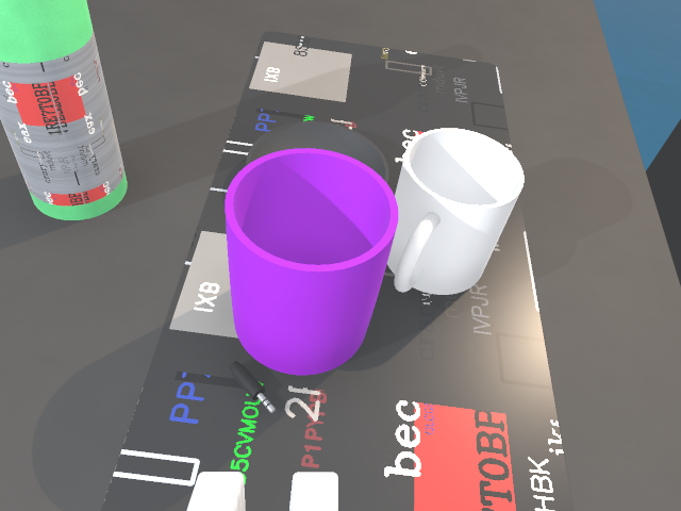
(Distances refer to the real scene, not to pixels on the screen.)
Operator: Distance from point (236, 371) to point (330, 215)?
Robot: 4 inches
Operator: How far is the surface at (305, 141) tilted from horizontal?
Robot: 38 deg
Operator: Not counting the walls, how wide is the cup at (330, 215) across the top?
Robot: 3 inches
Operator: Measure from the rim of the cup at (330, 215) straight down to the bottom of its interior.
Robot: 4 inches
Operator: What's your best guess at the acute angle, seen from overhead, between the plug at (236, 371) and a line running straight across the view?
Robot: 48 deg
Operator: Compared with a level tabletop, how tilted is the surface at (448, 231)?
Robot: 90 deg
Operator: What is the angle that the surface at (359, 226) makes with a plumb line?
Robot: 1 deg
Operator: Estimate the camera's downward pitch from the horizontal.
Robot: 49 deg
